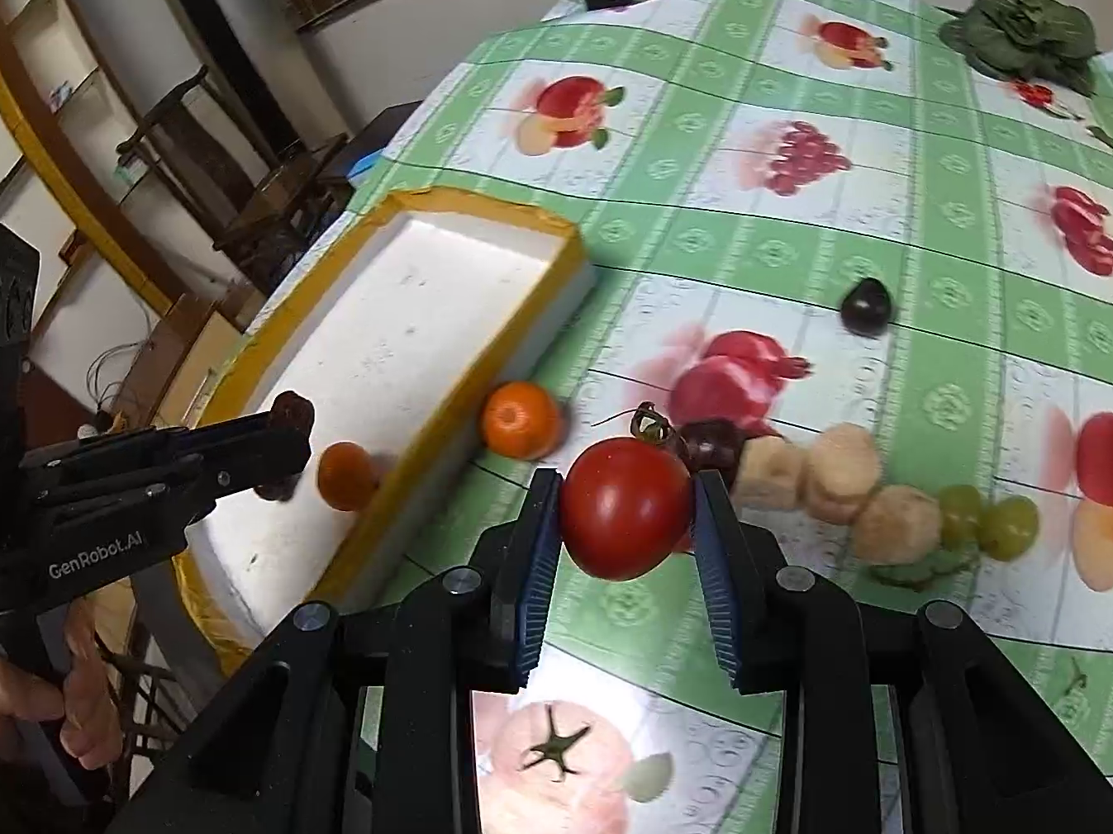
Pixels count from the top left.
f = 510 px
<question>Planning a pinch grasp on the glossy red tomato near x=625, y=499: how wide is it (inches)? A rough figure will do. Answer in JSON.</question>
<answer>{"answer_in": 1}</answer>
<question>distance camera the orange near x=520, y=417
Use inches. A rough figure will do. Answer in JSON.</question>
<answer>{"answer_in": 9}</answer>
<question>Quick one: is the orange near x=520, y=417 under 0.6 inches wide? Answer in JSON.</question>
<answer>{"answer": false}</answer>
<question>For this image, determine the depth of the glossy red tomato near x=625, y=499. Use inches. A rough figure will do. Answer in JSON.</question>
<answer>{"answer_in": 4}</answer>
